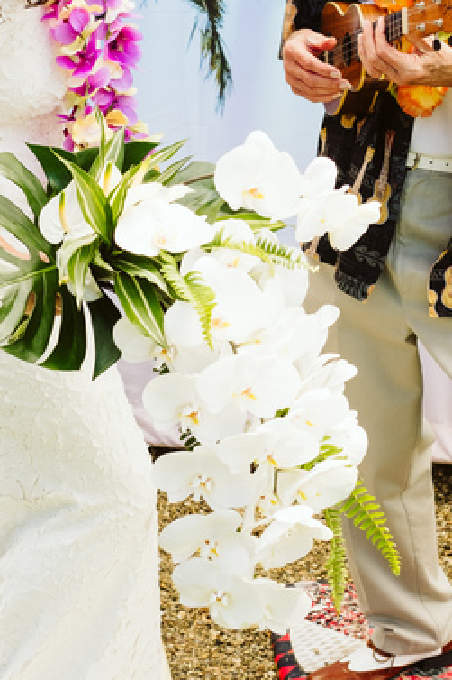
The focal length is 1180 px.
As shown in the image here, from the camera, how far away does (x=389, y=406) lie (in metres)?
2.63

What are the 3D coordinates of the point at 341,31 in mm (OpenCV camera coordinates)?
(245, -656, 2485)

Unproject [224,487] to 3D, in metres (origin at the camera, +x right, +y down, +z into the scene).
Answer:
(0.00, 0.15, 1.17)

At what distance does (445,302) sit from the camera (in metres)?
2.31

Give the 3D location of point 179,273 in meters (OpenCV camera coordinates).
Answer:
(-0.05, -0.07, 1.23)

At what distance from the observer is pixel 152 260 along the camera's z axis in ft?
4.13

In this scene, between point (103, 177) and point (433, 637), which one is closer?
point (103, 177)

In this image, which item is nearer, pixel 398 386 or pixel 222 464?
pixel 222 464

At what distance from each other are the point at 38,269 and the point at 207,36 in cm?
300

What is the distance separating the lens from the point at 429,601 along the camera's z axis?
9.29 feet

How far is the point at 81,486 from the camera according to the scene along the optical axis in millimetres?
2279

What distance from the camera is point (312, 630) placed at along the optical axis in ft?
10.2

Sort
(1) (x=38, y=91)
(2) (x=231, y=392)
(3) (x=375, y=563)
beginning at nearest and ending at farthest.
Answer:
(2) (x=231, y=392)
(1) (x=38, y=91)
(3) (x=375, y=563)

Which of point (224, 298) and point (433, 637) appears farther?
point (433, 637)

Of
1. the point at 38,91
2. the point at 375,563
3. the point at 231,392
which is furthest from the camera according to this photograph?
the point at 375,563

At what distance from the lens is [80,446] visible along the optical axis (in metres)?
2.24

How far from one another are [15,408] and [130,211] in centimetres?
109

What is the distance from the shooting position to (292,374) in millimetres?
1133

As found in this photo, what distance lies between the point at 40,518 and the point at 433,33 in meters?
1.21

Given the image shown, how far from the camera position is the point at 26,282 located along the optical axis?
127 cm

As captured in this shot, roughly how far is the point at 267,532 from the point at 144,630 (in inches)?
52.5

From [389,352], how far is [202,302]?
147 centimetres

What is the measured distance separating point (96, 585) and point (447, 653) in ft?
3.38
